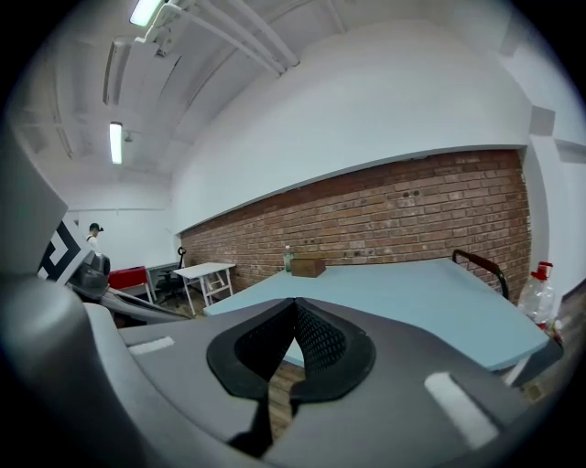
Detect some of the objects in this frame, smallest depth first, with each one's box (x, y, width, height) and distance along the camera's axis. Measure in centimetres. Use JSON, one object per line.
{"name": "brown wooden box", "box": [290, 259, 36, 19], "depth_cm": 83.3}
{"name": "white table", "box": [174, 262, 61, 53], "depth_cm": 137.5}

